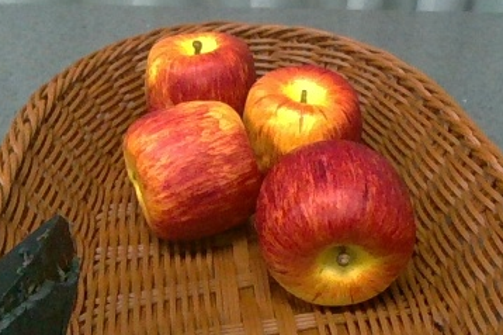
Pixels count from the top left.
**To keep the apple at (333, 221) in view, which half of the photo should you cover, the left or right?
A: left
B: right**
A

**For a grab at the centre of this view, which way should the robot correct to get the apple, right or left?
A: left
B: right**
B

